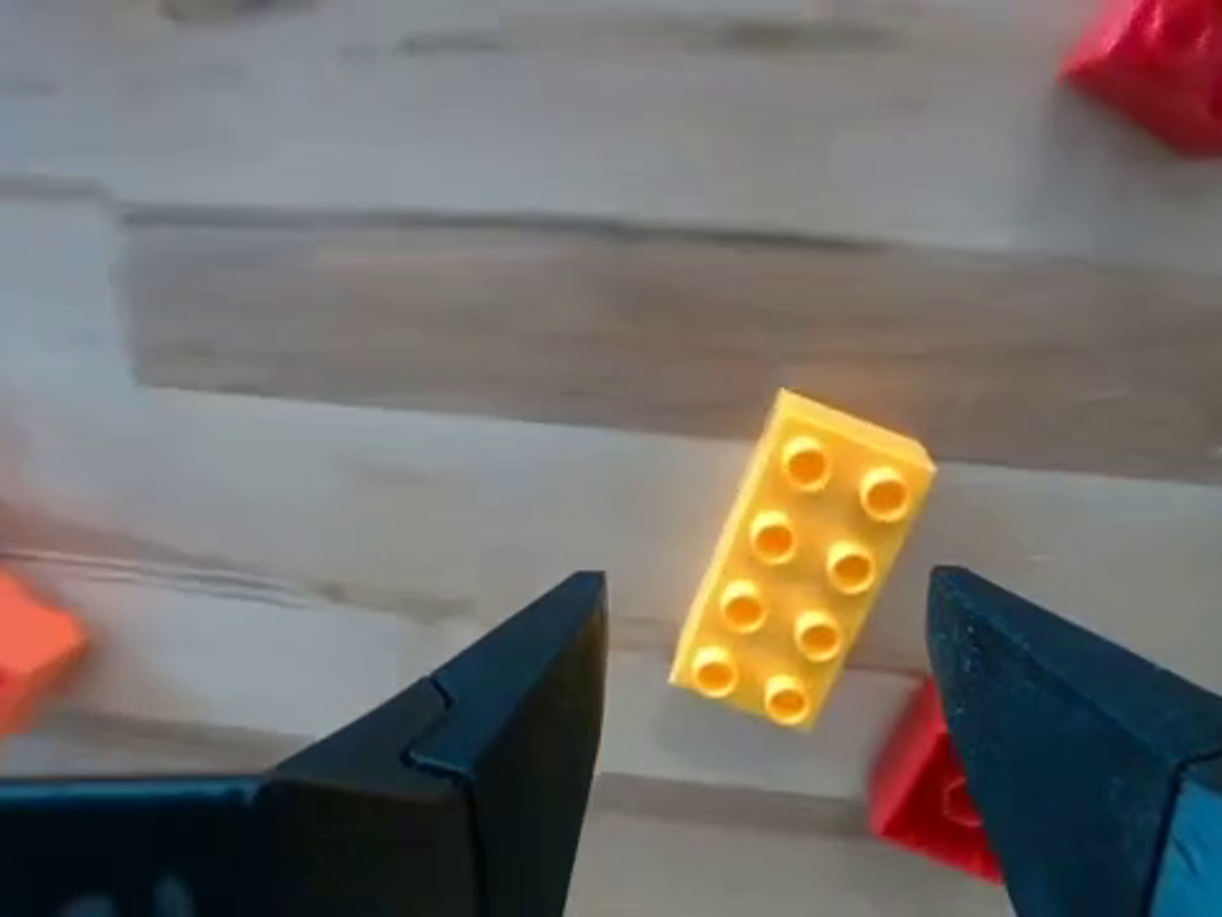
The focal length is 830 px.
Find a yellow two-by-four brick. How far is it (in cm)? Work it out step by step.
Pixel: (838, 480)
Edges: (721, 532), (877, 595)
Span in the image = sqrt((877 - 721)^2 + (595 - 532)^2) = 168 px
True span ≈ 3.3 cm
Depth = focal length * true span / span in the image = 830 * 3.3 / 168 = 16.3 cm
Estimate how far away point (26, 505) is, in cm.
19.4
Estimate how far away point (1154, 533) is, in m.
0.177
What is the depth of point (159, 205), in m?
0.172
